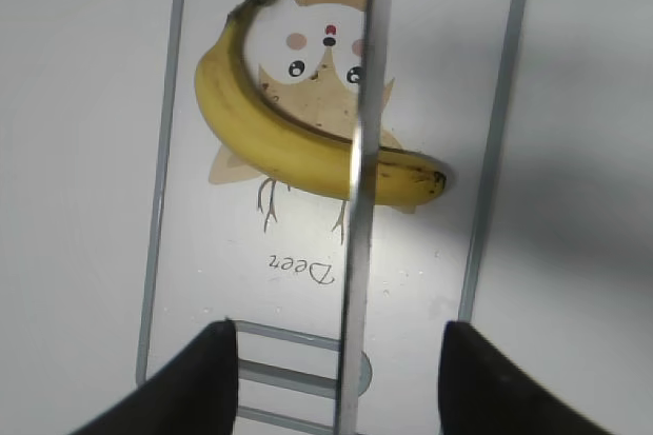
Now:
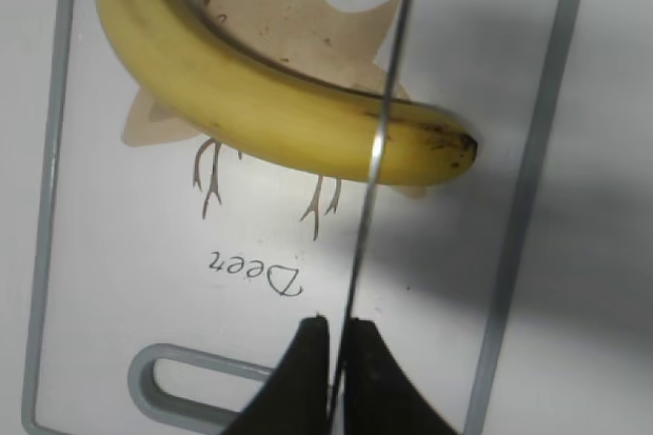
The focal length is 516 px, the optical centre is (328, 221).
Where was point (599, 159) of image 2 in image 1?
[530, 184]
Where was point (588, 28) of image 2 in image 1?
[517, 99]
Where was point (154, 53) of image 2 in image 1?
[237, 127]
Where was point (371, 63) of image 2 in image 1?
[376, 126]
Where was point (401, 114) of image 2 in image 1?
[395, 160]
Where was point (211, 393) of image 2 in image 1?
[271, 355]
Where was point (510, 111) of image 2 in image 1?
[469, 154]
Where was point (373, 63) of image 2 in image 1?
[377, 126]
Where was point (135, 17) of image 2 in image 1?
[225, 105]
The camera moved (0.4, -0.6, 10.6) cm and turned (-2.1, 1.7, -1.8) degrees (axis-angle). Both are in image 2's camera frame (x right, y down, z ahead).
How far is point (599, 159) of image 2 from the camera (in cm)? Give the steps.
Match in image 1: (530, 184)
Lens distortion: small
With the camera's turn undone = (530, 184) rotated by (2.1, -1.7, 1.8) degrees = (514, 172)
Shift in x = 514 − 599 = -85 px
Pixels from centre = 514 − 328 = 186 px
Depth = (focal length × move right − pixels from centre × move ahead) / shift = (516 × 0.4 − 186 × 10.6) / (-85) = (206.4 − 1971.6) / (-85) = -1765.2 / (-85) = 20.8 cm
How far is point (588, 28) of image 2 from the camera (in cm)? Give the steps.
Match in image 1: (517, 99)
Lens distortion: small
With the camera's turn undone = (517, 99) rotated by (2.1, -1.7, 1.8) degrees = (505, 86)
Shift in x = 505 − 588 = -83 px
Pixels from centre = 505 − 328 = 177 px
Depth = (focal length × move right − pixels from centre × move ahead) / shift = (516 × 0.4 − 177 × 10.6) / (-83) = (206.4 − 1876.2) / (-83) = -1669.8 / (-83) = 20.1 cm
